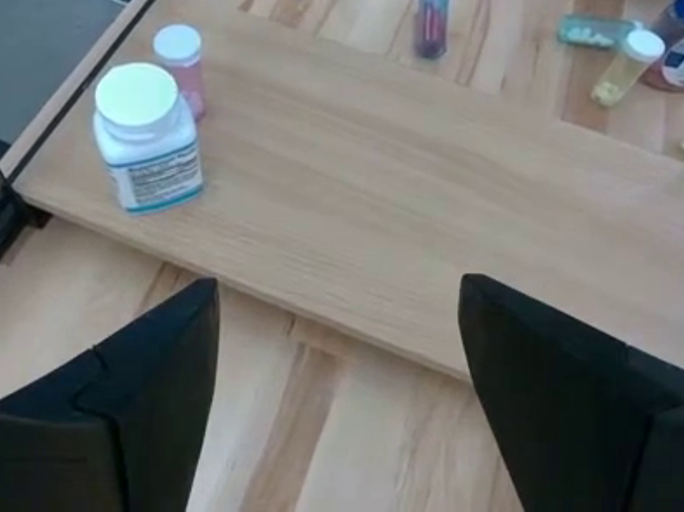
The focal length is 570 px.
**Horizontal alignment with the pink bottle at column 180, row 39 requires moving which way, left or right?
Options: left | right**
left

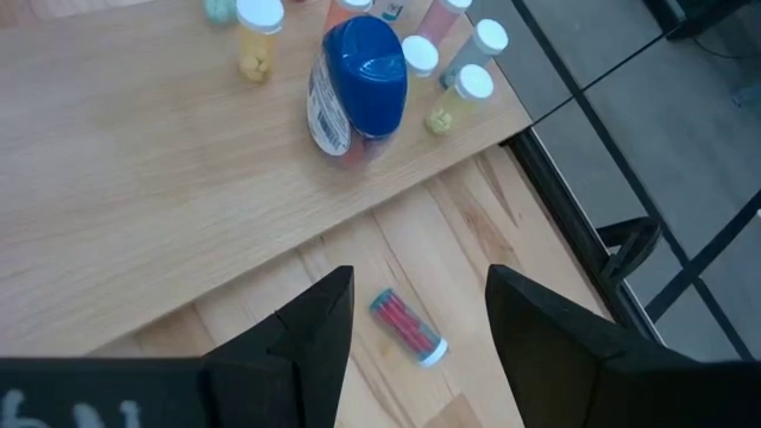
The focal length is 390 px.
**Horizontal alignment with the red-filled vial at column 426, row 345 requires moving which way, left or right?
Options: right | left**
right

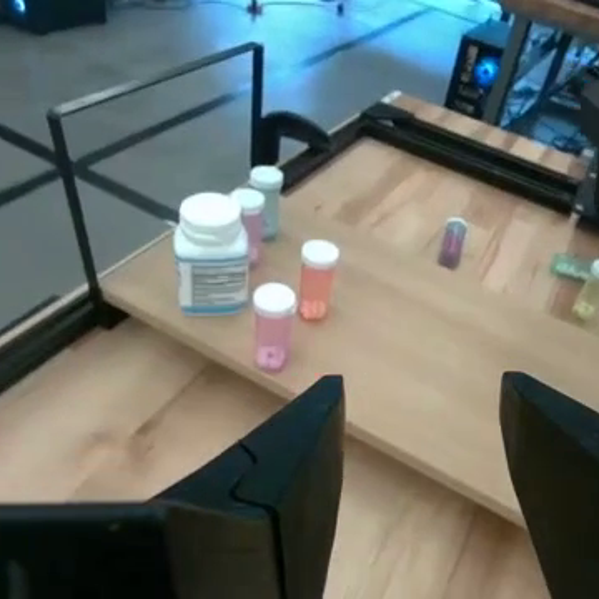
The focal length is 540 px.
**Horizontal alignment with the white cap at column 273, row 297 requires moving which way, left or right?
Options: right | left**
left

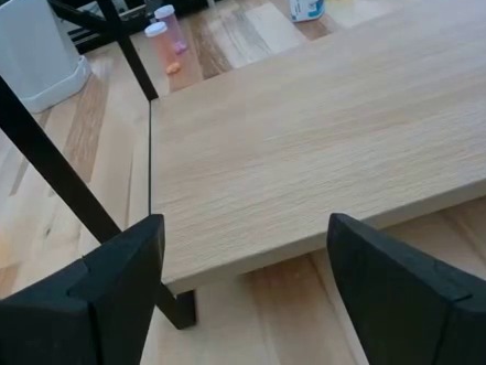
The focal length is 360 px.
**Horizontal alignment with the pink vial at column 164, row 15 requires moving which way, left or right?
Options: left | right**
left

